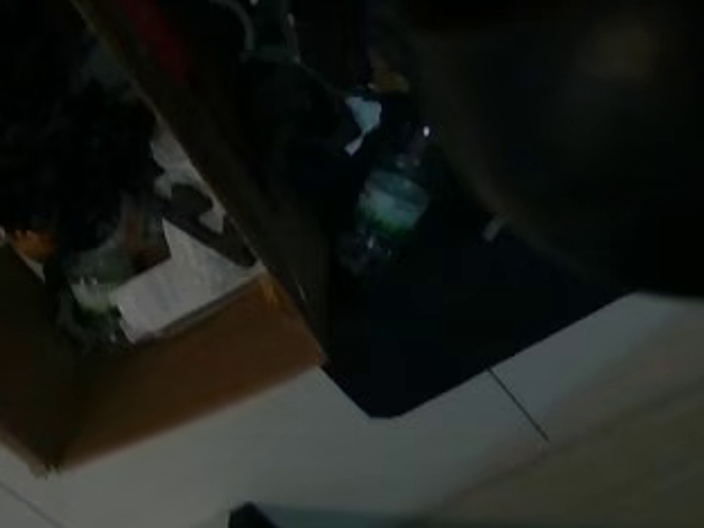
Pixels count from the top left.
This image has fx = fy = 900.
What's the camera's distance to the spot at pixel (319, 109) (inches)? 26.9 in
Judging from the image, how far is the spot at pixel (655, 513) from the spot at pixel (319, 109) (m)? 0.658 m
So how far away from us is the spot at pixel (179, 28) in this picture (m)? 0.639 m
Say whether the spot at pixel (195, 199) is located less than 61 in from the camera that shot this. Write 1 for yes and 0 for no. 1
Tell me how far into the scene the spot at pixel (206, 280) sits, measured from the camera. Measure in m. 0.718 m
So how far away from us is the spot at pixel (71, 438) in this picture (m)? 0.761 m
